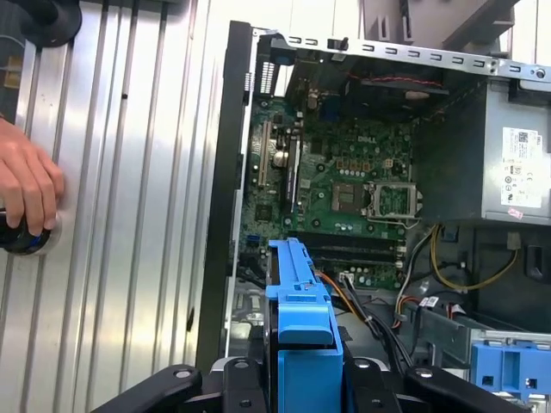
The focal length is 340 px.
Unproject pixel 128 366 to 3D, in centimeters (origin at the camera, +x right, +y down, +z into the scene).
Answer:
(-19.1, 20.4, 44.3)

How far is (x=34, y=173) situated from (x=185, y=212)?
7.20 inches

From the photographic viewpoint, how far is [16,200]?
0.380 m

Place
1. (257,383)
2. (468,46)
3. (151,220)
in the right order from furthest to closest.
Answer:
1. (468,46)
2. (151,220)
3. (257,383)

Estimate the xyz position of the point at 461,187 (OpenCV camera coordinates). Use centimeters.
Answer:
(20.2, -2.6, 36.6)

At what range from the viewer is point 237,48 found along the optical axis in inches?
11.94

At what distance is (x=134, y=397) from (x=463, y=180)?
1.217ft

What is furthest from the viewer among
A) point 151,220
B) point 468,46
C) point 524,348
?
point 468,46

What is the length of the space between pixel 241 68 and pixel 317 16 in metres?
0.268

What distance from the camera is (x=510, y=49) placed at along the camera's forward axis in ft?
1.696

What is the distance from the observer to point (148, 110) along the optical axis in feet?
1.540

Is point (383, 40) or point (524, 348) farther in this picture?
point (383, 40)

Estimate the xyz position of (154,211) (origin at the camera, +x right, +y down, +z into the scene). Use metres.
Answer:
(-0.161, 0.000, 0.460)

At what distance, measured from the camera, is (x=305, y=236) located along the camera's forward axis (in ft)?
1.462

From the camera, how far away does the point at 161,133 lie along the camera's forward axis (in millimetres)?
469

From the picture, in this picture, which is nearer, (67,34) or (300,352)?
(300,352)

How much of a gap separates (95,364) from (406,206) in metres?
0.462

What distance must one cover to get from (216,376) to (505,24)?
58.7cm

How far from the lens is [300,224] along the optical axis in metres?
0.456

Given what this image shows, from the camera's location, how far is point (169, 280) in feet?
1.490

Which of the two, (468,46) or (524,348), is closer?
(524,348)

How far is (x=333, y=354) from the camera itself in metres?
0.113

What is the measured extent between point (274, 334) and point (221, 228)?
7.01 inches
